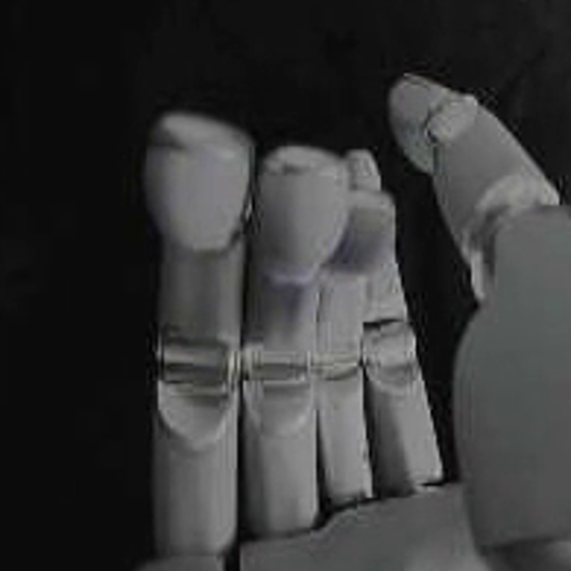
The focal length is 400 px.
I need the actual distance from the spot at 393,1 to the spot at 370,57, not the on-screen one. 11.0 centimeters.
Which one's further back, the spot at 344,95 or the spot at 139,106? The spot at 344,95.
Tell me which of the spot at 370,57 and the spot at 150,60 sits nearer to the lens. The spot at 150,60.
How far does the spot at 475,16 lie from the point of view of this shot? 67.0 centimeters.
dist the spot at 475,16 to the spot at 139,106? 64.6 centimeters.
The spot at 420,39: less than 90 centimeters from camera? Yes.
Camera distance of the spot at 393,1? 61.7 centimeters.
